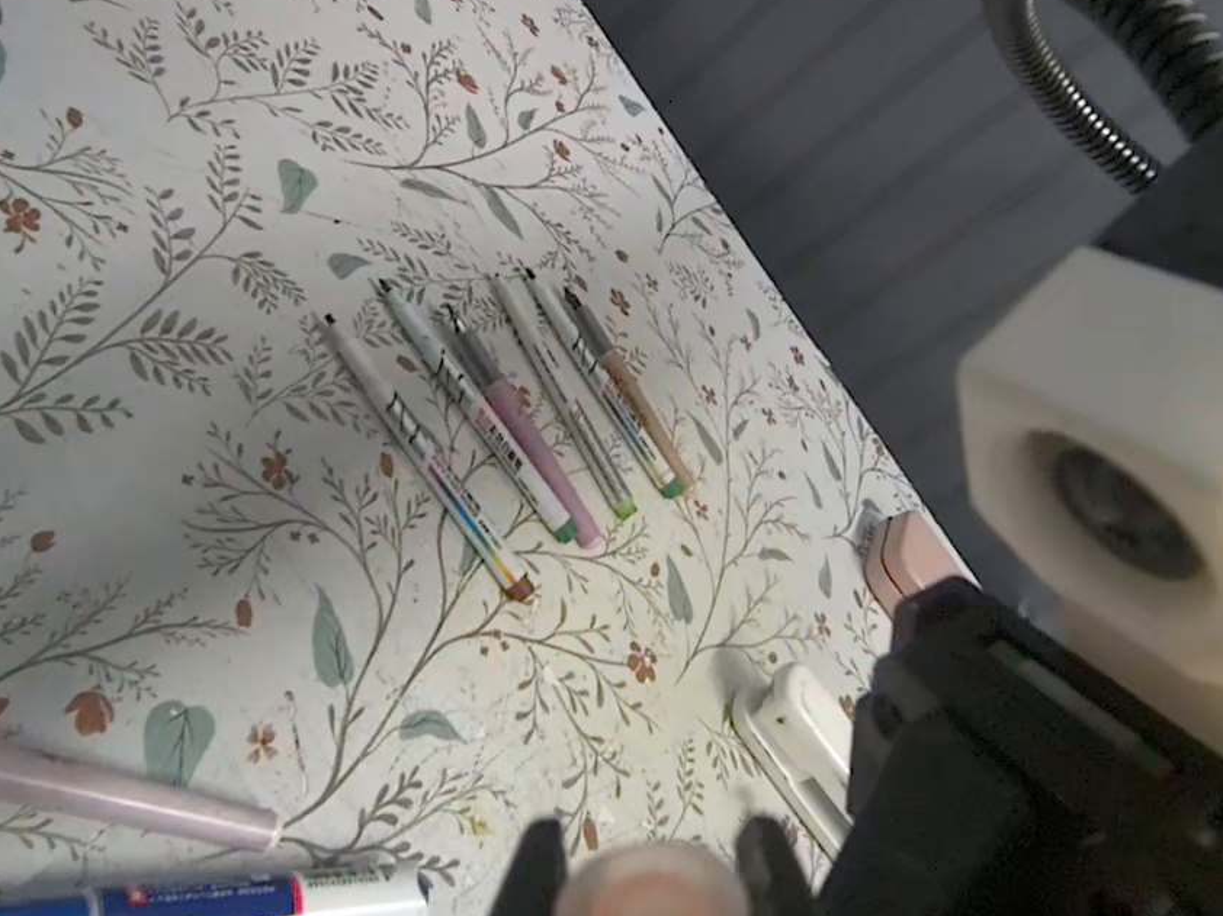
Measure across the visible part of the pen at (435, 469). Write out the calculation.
Real span ≈ 13.6 cm
Edges: (322, 315), (529, 597)
Apparent span = sqrt((529 - 322)^2 + (597 - 315)^2) = 350 px
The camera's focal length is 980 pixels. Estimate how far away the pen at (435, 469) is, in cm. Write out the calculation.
Depth = focal length * real span / apparent span = 980 * 13.6 / 350 = 38.1 cm
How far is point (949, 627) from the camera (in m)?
0.162
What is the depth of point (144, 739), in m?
0.271
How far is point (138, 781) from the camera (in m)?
0.257
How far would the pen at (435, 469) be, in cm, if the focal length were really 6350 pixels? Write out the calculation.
Depth = focal length * real span / apparent span = 6350 * 13.6 / 350 = 246.7 cm
